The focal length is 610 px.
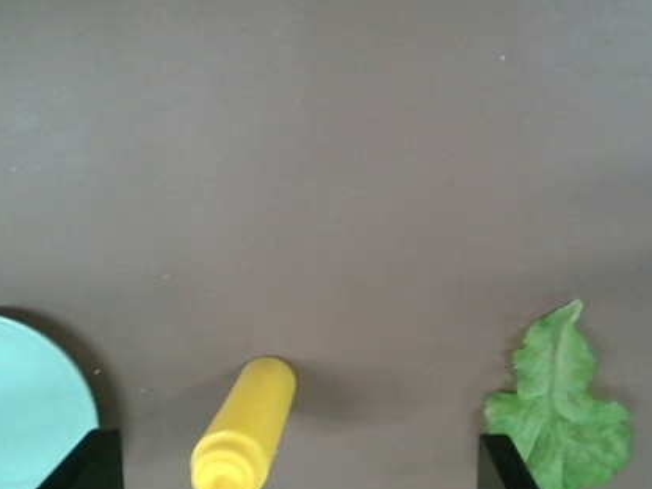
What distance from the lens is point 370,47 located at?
1.499 ft

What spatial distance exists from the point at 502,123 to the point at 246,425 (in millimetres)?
287

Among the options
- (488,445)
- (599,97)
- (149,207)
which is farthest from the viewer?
(149,207)

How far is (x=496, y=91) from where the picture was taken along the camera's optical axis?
45.5 centimetres

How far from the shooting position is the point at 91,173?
0.493m

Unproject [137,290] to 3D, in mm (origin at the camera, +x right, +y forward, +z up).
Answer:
(-156, 509, -38)

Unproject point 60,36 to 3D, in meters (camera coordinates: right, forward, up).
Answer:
(-0.208, 0.474, 0.163)

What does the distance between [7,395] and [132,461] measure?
0.398 ft

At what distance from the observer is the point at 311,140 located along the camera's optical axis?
0.474 meters

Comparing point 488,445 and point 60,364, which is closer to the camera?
point 488,445

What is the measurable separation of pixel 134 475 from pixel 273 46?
15.21 inches

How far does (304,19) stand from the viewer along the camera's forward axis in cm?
45.7

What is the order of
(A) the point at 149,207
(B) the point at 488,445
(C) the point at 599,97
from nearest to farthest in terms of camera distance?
(B) the point at 488,445
(C) the point at 599,97
(A) the point at 149,207

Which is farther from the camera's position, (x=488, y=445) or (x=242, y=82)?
(x=242, y=82)

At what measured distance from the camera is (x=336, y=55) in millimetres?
460

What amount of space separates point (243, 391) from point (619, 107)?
352 mm

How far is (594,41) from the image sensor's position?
44.2cm

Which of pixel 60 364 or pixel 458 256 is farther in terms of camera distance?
pixel 60 364

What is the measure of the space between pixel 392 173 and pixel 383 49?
9.5 cm

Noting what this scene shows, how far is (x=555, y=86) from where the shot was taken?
451 mm

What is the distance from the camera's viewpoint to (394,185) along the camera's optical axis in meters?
0.475

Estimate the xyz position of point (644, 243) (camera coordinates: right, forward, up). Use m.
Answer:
(0.251, 0.467, 0.001)

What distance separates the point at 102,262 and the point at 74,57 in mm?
165
